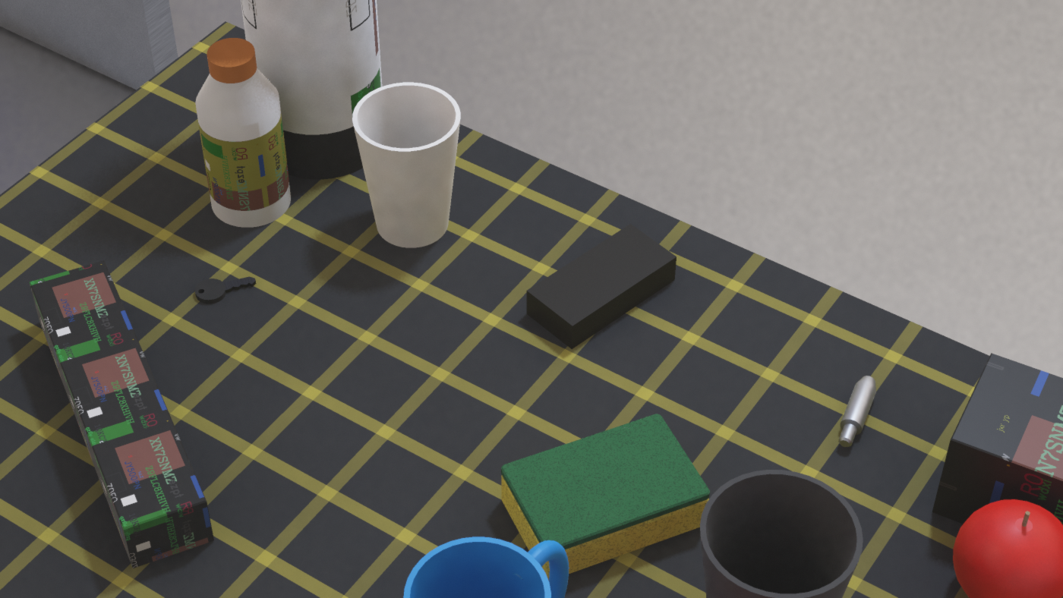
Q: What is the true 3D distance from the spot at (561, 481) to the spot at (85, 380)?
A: ~0.287 meters
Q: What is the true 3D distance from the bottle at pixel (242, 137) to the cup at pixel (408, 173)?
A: ~0.111 meters
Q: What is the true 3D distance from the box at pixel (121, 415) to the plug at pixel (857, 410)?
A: ~0.432 meters
